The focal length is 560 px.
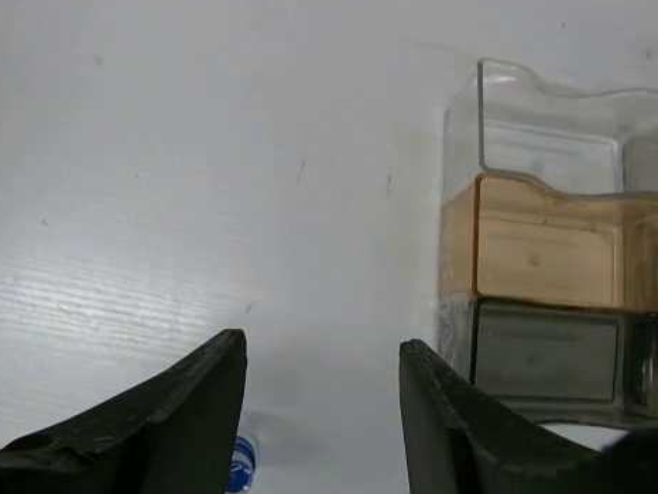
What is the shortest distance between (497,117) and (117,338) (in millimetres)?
311

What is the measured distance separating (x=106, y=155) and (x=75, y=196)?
34 mm

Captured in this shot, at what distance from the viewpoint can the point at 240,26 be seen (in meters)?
0.406

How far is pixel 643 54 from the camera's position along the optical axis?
47.2 centimetres

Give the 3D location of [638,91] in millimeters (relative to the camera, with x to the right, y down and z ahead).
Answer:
(220, -110, 392)

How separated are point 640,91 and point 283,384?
32.4 cm

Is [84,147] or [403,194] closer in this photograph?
[84,147]

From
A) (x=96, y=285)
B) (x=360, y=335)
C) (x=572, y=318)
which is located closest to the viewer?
(x=96, y=285)

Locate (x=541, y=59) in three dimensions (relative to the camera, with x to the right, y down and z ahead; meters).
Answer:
(0.171, -0.150, 0.451)

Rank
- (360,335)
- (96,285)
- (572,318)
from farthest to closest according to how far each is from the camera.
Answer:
(572,318)
(360,335)
(96,285)

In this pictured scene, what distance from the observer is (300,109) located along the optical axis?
1.326ft

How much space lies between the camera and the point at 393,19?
43.1 centimetres

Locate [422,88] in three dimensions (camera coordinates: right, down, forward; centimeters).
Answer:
(7.1, -12.0, 42.6)

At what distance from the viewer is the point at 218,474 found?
0.120 metres

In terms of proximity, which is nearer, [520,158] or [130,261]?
[130,261]

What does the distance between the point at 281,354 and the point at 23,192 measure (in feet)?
0.641

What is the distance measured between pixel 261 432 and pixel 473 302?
16.1 centimetres

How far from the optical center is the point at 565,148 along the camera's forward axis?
0.439 m

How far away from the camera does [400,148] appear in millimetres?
414

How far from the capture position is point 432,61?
16.99 inches

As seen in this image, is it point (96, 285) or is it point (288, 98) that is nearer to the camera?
point (96, 285)

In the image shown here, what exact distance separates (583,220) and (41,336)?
39.5 cm

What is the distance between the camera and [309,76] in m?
0.410
